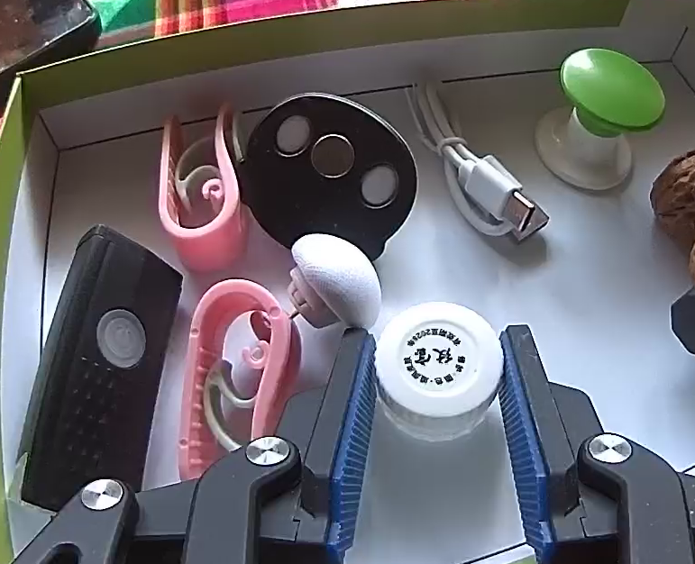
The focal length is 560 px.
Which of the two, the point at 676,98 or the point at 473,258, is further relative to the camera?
the point at 676,98

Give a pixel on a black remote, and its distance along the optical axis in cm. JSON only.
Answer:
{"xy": [100, 357], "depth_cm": 10.9}

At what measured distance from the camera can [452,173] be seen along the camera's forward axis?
0.15 meters

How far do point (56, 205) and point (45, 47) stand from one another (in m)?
0.07

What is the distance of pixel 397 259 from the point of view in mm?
146

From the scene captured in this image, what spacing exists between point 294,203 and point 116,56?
2.68 inches

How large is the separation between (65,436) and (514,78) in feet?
0.56

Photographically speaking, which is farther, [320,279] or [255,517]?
[320,279]

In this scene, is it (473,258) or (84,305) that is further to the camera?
(473,258)

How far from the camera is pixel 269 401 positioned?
0.354 feet

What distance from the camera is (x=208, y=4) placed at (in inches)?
7.94

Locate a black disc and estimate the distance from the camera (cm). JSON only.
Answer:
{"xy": [330, 168], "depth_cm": 13.2}

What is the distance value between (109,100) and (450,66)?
10.9 cm

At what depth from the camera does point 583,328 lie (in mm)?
136

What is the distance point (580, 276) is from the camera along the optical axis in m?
0.14

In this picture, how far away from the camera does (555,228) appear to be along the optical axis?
150 millimetres

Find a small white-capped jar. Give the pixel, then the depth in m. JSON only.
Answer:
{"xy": [436, 370], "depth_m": 0.109}

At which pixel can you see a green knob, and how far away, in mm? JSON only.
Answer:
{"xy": [610, 95], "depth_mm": 133}

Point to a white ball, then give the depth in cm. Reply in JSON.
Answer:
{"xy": [334, 276], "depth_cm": 11.8}

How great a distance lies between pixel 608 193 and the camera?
0.15 metres

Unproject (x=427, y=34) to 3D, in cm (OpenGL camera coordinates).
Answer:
(2.3, 7.5, -15.6)

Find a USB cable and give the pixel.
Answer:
(489, 190)

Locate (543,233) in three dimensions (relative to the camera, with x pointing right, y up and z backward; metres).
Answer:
(0.055, 0.013, -0.149)
